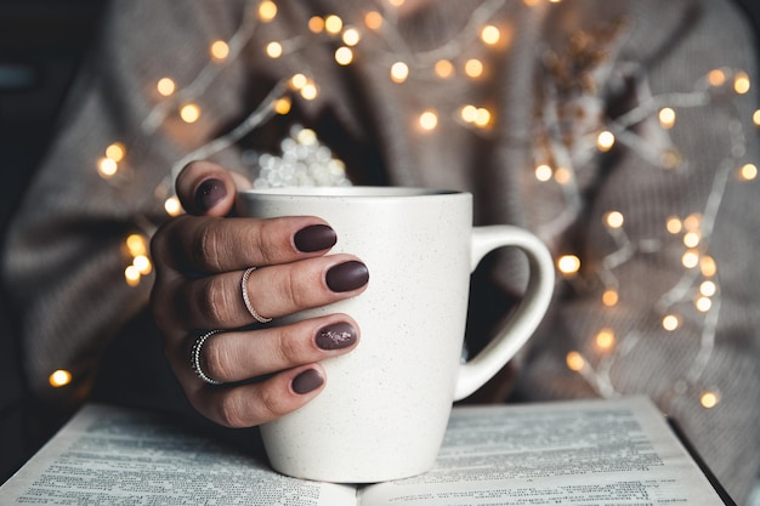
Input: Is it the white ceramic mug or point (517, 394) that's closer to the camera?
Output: white ceramic mug
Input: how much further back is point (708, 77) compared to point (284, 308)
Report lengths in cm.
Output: 20.4
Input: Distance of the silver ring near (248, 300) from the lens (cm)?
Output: 46.8
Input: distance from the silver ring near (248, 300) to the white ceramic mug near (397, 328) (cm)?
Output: 5.6
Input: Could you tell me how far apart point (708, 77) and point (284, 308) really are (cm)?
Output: 31.1
